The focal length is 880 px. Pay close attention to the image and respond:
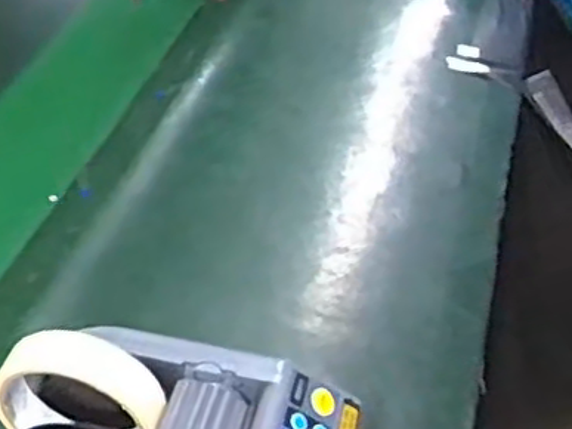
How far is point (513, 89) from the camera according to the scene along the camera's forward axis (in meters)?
1.018

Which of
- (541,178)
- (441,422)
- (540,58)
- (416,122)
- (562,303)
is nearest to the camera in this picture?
(441,422)

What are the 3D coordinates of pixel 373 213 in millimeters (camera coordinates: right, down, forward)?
(84, 0, 838)

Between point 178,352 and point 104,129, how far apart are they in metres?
0.421

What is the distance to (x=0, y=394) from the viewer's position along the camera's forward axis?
1.571 ft

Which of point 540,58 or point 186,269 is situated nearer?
point 186,269

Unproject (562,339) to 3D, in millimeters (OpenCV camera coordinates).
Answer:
(416, 188, 1304)

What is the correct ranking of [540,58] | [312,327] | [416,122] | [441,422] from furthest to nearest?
1. [540,58]
2. [416,122]
3. [312,327]
4. [441,422]

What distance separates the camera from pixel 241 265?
740 millimetres

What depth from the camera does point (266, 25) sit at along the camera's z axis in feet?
3.358

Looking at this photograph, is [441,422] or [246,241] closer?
[441,422]

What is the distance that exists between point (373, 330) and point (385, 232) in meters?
0.130

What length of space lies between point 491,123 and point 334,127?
0.616 feet

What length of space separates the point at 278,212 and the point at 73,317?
0.211 meters

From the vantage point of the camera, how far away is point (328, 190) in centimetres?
82.9

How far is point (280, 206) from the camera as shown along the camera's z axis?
79.0cm

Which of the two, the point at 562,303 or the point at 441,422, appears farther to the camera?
the point at 562,303

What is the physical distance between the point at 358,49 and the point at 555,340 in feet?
1.909

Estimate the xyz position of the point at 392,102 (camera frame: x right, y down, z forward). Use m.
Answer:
(0.116, -0.121, 0.955)

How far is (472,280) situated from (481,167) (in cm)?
15.7

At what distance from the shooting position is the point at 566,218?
116.3 cm

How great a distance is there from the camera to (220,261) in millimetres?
736

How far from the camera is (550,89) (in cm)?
142.6
